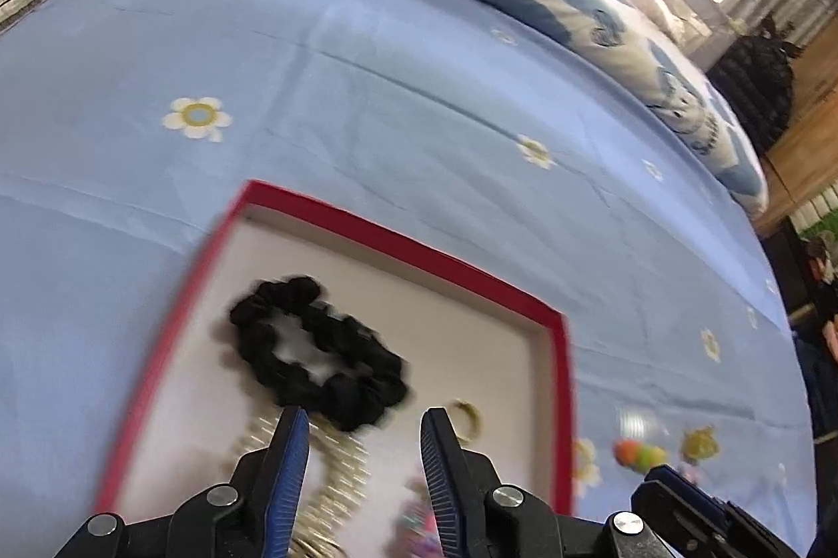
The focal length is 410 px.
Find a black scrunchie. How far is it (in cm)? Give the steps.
Location: (358, 398)
Opposite edges: (249, 294), (378, 420)
Apparent span = √((378 − 249)² + (420 − 294)²) = 180 px
Real span ≈ 7.9 cm
Distance from the camera = focal length × real span / apparent span = 410 × 7.9 / 180 = 18.0 cm
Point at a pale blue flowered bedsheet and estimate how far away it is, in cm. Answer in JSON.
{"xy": [29, 226], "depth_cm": 16.5}
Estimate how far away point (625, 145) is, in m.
0.511
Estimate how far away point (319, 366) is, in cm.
19.2
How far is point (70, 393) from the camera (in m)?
0.144
